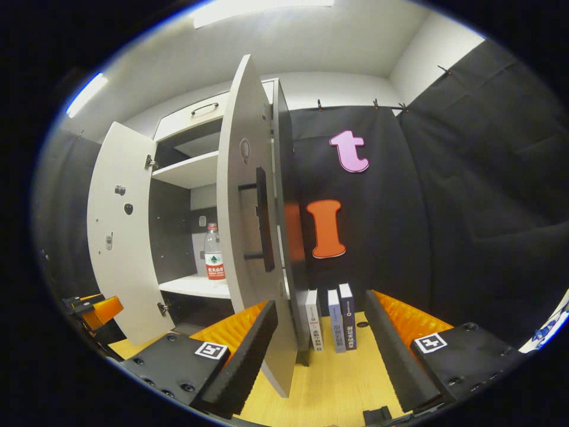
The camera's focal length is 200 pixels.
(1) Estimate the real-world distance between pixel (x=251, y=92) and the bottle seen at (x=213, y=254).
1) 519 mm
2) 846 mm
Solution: 1) 519 mm
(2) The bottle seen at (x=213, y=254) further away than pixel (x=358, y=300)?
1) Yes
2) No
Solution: 2) No
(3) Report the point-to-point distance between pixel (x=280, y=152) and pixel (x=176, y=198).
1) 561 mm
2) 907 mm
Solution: 1) 561 mm
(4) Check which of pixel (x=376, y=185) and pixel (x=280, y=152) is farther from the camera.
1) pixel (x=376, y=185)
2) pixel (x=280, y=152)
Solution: 1) pixel (x=376, y=185)
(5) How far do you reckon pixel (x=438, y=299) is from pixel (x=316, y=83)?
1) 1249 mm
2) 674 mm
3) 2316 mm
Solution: 3) 2316 mm
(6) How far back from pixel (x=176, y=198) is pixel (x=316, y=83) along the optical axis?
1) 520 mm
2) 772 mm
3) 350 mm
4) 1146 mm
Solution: 2) 772 mm
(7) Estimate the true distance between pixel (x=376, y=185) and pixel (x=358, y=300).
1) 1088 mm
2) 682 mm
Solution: 2) 682 mm
